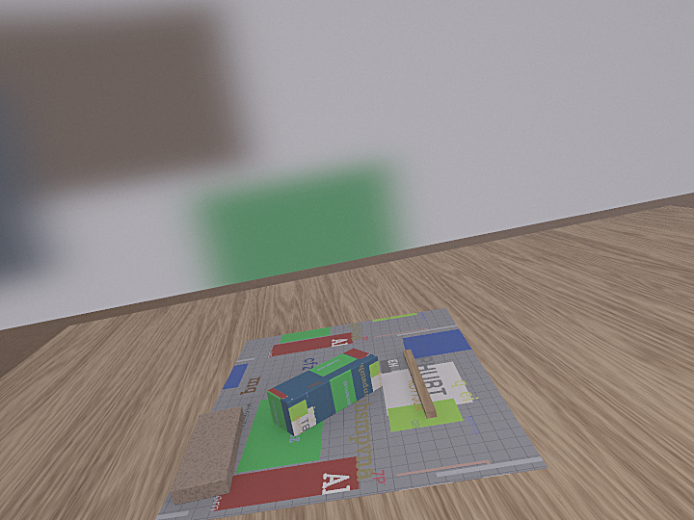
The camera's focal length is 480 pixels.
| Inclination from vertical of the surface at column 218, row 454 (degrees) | 90 |
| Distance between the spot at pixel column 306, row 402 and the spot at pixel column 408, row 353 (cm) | 14.0 |
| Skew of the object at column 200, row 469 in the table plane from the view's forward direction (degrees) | 4 |
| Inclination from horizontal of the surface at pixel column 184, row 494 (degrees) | 90 |
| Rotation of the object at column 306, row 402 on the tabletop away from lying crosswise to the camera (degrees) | 39 |
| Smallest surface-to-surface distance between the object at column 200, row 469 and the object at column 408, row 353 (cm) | 15.5 |
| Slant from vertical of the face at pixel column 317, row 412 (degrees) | 0 |
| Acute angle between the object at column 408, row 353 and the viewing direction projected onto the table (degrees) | 0 |
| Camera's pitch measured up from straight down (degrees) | 77 |
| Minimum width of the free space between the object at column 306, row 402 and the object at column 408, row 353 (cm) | 2.9 |
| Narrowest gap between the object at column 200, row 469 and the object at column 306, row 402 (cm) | 2.8 |
